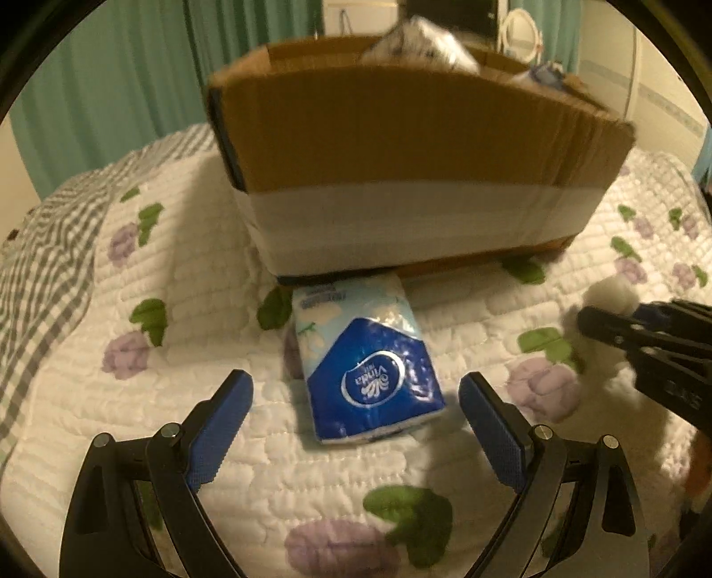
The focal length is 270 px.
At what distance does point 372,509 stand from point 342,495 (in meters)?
0.014

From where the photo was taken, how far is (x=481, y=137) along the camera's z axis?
2.82 inches

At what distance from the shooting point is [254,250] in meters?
0.162

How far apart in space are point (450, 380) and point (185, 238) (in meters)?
0.191

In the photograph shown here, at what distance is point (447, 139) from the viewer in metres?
0.072

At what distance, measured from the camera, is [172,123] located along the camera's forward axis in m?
1.027

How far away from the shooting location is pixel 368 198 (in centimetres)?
9.0

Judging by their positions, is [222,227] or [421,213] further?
[222,227]

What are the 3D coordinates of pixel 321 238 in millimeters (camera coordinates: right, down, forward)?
(-12, -23, 103)

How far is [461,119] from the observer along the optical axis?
0.217 ft

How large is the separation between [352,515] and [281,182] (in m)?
0.125

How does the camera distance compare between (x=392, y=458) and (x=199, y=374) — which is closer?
(x=392, y=458)

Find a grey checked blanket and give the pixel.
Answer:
(48, 266)

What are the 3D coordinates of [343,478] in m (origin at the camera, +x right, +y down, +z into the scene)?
(-0.004, 0.072, 0.094)

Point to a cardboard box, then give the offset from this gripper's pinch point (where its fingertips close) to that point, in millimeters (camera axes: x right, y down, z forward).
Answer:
(414,146), offset (19, -82, -57)

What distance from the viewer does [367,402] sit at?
9.8 centimetres

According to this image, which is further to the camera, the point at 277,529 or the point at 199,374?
the point at 199,374

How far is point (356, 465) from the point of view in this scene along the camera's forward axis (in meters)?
0.097

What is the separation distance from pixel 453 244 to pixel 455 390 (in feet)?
0.221
